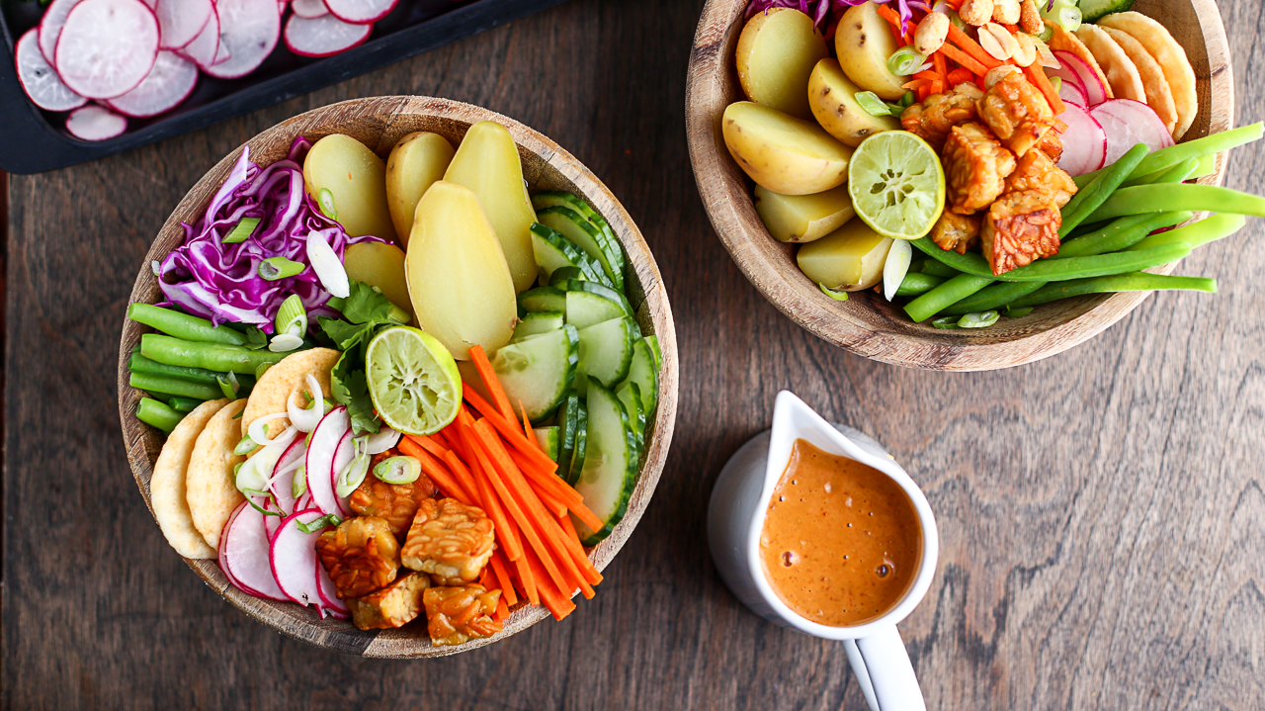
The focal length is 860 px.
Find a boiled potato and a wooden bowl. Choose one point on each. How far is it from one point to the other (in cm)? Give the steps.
Boiled potato: pixel (460, 272), depth ≈ 36.1 cm
Wooden bowl: pixel (380, 138), depth ≈ 39.2 cm
Difference across the image ≈ 7.7 cm
Depth difference = 39.2 - 36.1 = 3.1 cm
Straight-line distance = sqrt(difference across the image^2 + depth difference^2) = sqrt(7.7^2 + 3.1^2) = 8.3 cm
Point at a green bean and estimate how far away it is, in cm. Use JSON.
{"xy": [1115, 285], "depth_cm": 36.6}
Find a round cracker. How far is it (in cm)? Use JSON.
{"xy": [175, 484], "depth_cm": 35.8}
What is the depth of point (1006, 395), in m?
0.467
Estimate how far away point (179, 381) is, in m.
0.371
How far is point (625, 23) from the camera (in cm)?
45.1
